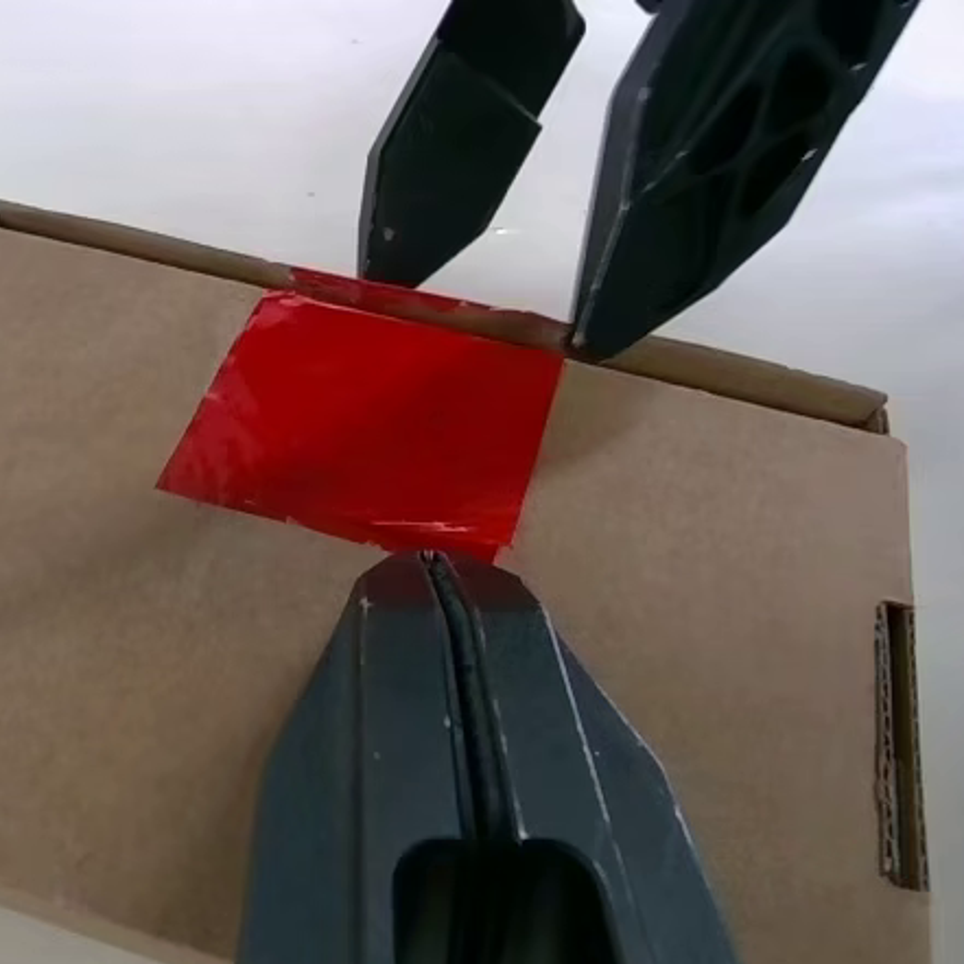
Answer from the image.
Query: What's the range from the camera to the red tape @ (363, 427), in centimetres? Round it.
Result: 12 centimetres
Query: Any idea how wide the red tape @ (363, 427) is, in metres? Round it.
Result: 0.05 metres
